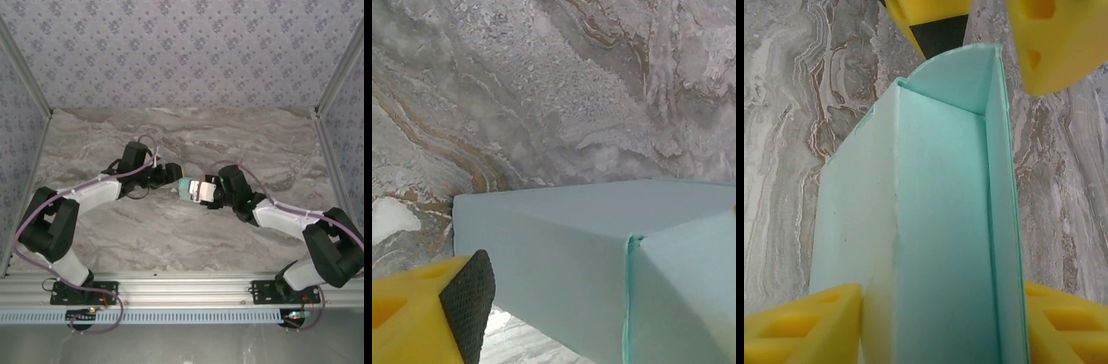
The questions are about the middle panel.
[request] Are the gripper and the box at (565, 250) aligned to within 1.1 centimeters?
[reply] no
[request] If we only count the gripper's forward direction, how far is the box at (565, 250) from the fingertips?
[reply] 2.7 centimeters more.
